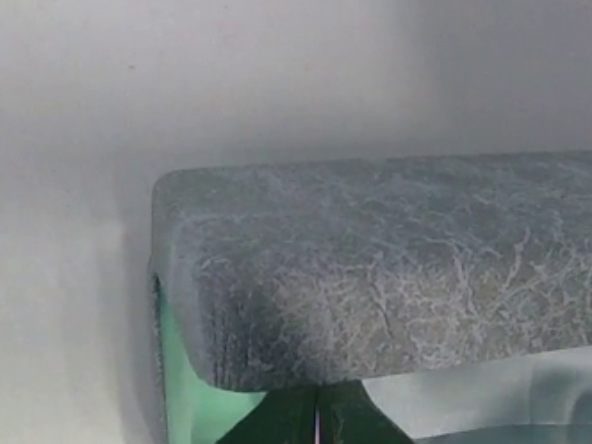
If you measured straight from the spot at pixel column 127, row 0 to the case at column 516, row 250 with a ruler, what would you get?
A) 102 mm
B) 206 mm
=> A
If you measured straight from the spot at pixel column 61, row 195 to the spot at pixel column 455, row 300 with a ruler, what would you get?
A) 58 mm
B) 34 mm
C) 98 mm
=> C
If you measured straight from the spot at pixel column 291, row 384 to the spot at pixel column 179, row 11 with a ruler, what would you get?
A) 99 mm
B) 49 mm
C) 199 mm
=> A
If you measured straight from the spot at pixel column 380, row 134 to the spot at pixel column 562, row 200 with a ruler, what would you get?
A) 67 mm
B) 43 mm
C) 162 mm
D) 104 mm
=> A
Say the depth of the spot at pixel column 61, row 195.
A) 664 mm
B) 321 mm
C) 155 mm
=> C
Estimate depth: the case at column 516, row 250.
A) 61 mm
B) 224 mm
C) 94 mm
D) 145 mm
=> C
